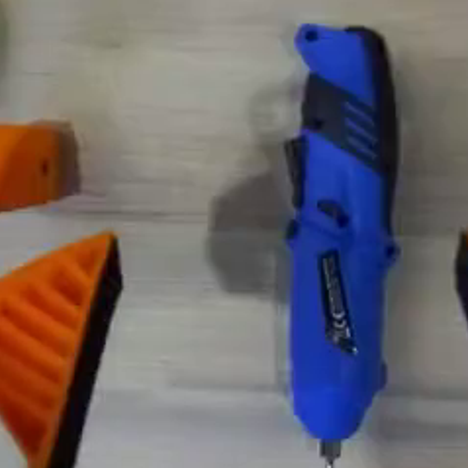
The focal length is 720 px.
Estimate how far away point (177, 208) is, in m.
0.38
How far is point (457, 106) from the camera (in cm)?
36.9
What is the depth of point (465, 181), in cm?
37.3
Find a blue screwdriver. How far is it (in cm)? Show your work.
Position in the image: (345, 145)
Opposite edges: (342, 30), (342, 443)
Apparent span = 443 - 30 = 413 px
Real span ≈ 20.0 cm
Depth = focal length × real span / apparent span = 720 × 20.0 / 413 = 34.9 cm
